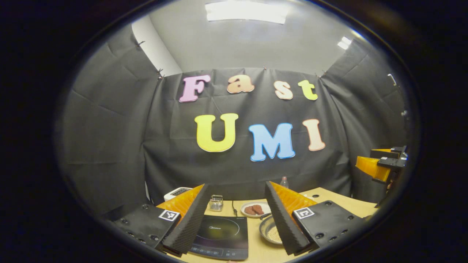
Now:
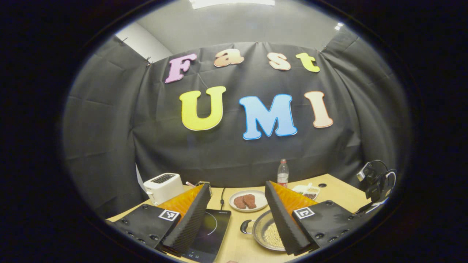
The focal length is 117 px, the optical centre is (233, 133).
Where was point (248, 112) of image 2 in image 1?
[256, 138]
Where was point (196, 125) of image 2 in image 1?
[210, 147]
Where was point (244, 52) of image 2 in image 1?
[254, 80]
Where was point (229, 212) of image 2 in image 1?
[245, 218]
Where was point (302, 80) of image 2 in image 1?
[302, 108]
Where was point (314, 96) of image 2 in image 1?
[310, 124]
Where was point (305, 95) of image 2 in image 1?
[303, 123]
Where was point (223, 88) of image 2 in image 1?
[236, 116]
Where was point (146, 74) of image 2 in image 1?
[159, 88]
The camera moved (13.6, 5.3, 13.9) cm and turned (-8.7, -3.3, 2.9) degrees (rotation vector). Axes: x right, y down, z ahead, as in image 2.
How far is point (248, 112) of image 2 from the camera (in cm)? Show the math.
Same point in image 1: (256, 138)
Lens distortion: small
With the camera's turn undone = (256, 138) rotated by (8.7, 3.3, -2.9) degrees = (263, 119)
Disparity in x = 263 - 248 = 15 px
Pixels from centre = 263 - 233 = 30 px
Depth = (focal length * move right - pixels from centre * move ahead) / disparity = (117 * 13.6 - 30 * 13.9) / 15 = (1591.2 - 417) / 15 = 1174.2 / 15 = 78.3 cm
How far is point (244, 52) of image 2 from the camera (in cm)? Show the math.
Same point in image 1: (254, 80)
Lens distortion: too large to triangulate
Depth ≈ 82.4 cm
